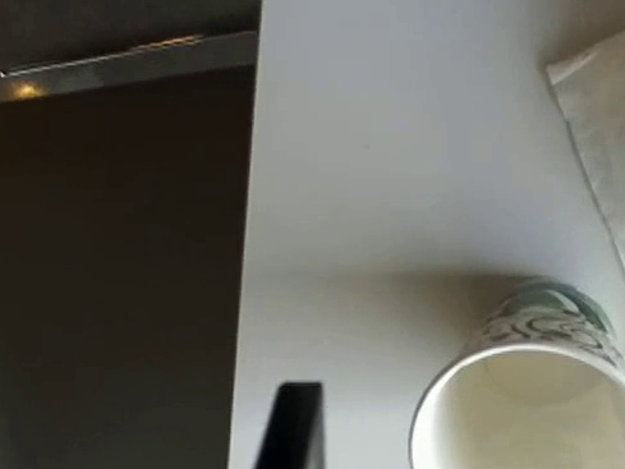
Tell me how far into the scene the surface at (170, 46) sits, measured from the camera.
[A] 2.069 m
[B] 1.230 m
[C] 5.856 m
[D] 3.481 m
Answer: B
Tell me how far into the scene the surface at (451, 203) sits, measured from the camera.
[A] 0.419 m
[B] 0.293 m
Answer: A
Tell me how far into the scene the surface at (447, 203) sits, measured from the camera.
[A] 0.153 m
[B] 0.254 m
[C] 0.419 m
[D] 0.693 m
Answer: C
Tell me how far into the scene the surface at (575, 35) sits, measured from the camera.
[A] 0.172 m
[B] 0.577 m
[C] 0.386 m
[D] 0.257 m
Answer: C
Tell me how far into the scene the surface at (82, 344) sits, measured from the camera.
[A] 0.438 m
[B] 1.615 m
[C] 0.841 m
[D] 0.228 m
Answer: C
